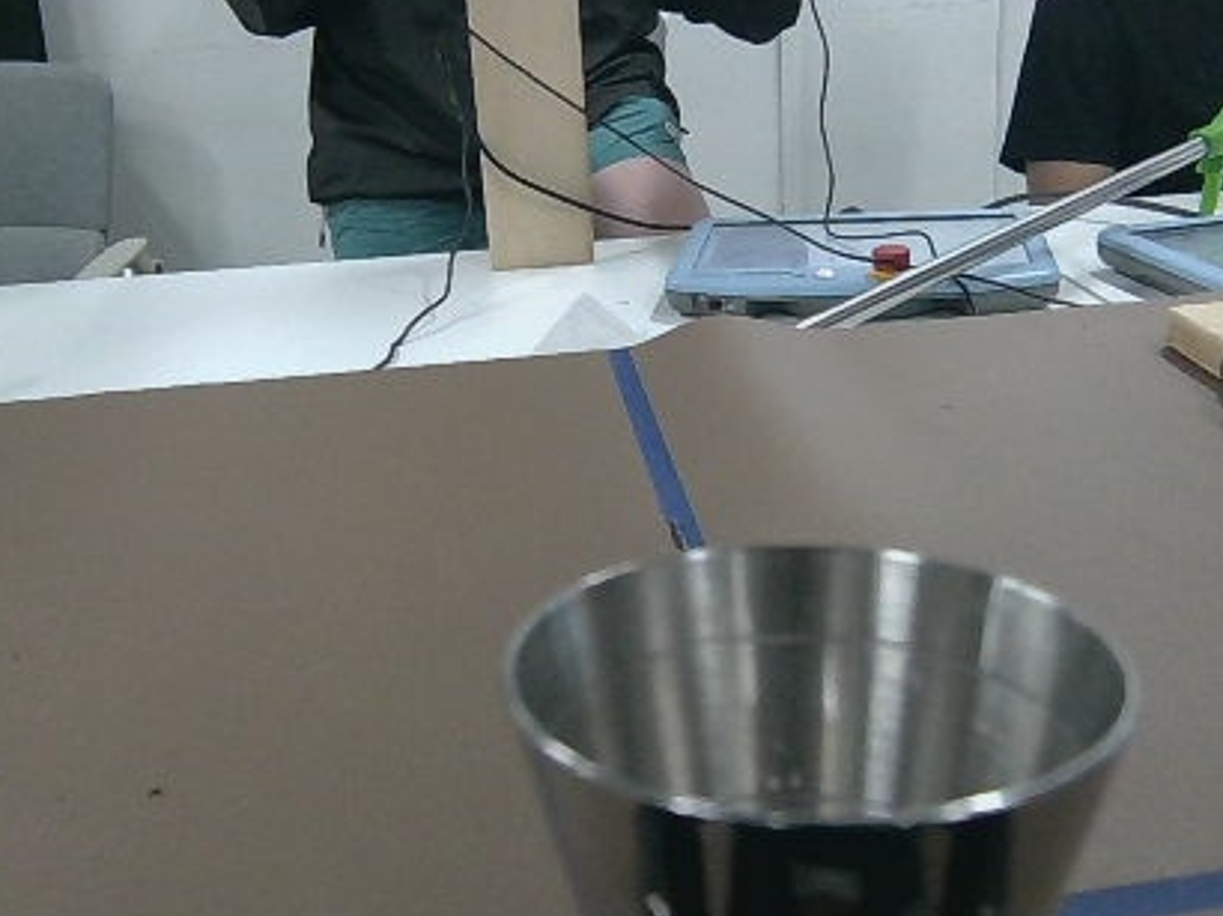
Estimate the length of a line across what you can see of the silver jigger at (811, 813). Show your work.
Actual size ≈ 7.9 cm
Opposite edges: (547, 813), (1090, 813)
Size in the image = 1090 − 547 = 543 px
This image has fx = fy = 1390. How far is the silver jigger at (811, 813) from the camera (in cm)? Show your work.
Distance from the camera = focal length × actual size ÷ size in the image = 1390 × 7.9 ÷ 543 = 20.2 cm
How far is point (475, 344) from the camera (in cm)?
103.7
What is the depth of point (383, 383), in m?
0.616
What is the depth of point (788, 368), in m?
0.607
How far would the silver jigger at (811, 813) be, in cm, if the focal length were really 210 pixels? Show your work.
Distance from the camera = focal length × actual size ÷ size in the image = 210 × 7.9 ÷ 543 = 3.1 cm
